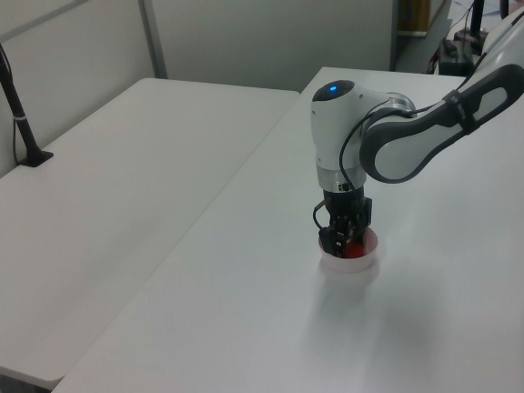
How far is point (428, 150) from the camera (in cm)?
81.4
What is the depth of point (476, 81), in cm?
78.5
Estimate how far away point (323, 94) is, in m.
0.877
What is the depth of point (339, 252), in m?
1.038
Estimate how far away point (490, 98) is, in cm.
78.2
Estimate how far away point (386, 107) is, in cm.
86.7
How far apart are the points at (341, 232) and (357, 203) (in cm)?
7.1
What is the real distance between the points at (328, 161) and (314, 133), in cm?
5.3
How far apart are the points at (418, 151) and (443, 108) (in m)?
0.069
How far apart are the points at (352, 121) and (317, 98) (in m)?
0.066
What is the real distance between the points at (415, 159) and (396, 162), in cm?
2.9
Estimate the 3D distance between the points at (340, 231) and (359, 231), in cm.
7.6
